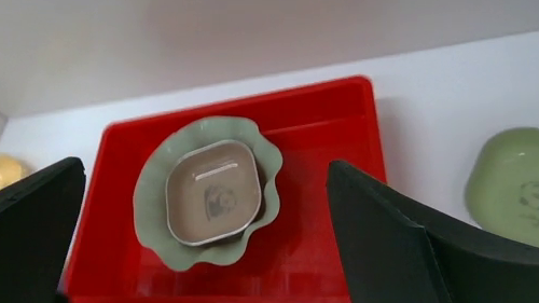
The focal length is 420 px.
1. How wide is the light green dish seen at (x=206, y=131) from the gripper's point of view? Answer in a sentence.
The estimated width of the light green dish seen at (x=206, y=131) is 0.211 m.
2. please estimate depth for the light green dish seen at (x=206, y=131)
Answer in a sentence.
Seen from the camera, the light green dish seen at (x=206, y=131) lies at a depth of 0.642 m.
